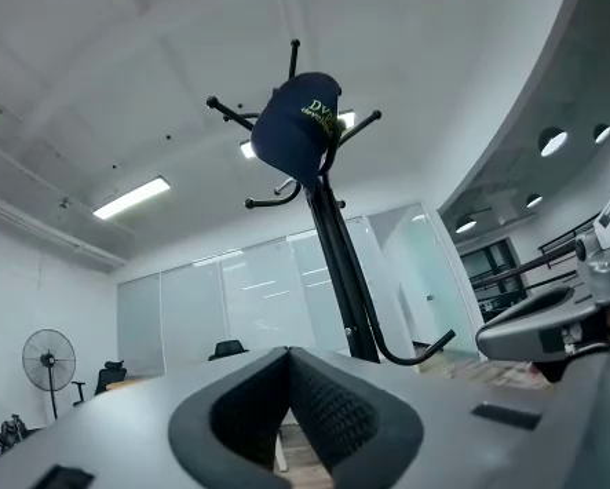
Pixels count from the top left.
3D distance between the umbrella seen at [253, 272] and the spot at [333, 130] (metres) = not in the image
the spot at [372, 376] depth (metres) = 0.07
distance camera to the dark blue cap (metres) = 0.26
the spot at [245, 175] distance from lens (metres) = 3.18
